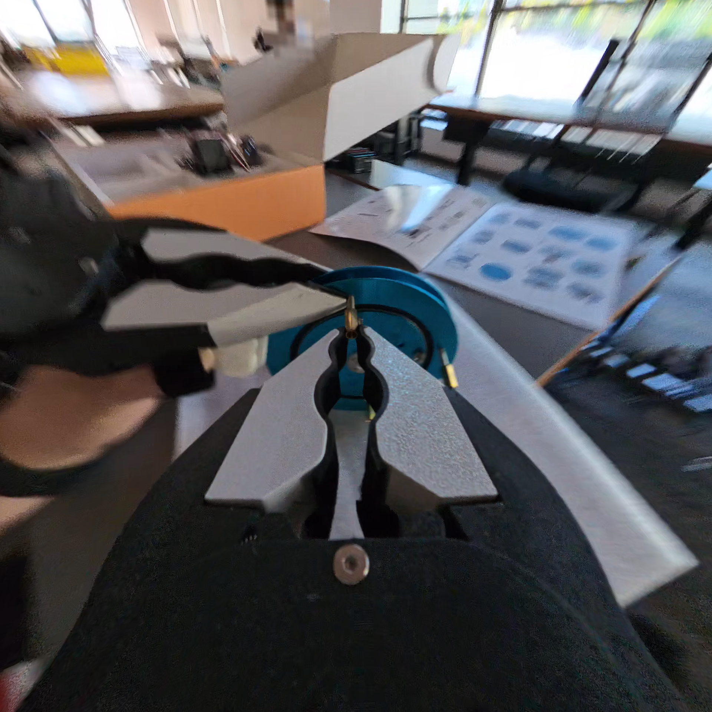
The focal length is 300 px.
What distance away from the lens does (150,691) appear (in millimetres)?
38

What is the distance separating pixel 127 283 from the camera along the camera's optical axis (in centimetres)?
14.9

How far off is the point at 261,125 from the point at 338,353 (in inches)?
27.11

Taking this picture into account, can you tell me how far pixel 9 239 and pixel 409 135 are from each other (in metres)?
2.494

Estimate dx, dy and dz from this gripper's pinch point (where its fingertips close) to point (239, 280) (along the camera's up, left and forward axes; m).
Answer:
(0.027, 0.061, 0.006)

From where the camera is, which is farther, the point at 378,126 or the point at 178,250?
the point at 378,126

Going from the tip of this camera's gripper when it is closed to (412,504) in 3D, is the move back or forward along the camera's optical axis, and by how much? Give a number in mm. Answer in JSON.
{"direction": "back", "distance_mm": 86}

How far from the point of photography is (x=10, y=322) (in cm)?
11.6

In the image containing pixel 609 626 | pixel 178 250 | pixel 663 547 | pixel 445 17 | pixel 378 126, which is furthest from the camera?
pixel 445 17

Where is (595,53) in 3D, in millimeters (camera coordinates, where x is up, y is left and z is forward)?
(2420, -1918, 2394)

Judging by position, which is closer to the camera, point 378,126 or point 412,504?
point 412,504

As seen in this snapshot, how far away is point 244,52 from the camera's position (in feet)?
16.069

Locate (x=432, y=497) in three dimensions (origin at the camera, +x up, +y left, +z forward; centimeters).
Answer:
(-3.1, -1.6, 6.4)

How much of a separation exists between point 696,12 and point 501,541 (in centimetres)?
371.7

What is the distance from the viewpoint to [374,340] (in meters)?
0.119

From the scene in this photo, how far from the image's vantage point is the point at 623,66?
137.3 cm

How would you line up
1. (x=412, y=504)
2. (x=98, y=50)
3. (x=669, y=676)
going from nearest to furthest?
(x=412, y=504), (x=669, y=676), (x=98, y=50)

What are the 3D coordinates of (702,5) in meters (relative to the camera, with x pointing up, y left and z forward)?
(2.278, -2.247, 1.939)

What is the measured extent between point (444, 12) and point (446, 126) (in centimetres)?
304.6

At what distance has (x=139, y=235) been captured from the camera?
0.152 m

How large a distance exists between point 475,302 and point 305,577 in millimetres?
344

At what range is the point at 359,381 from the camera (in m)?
0.205

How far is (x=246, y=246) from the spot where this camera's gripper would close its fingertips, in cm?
7.0

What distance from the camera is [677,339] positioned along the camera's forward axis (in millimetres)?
1354

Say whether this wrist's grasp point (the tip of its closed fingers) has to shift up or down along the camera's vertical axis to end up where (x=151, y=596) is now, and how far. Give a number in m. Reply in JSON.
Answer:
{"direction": "down", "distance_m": 0.051}

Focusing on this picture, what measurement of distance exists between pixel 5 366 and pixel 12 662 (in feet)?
0.632

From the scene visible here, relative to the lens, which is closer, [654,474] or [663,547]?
[663,547]
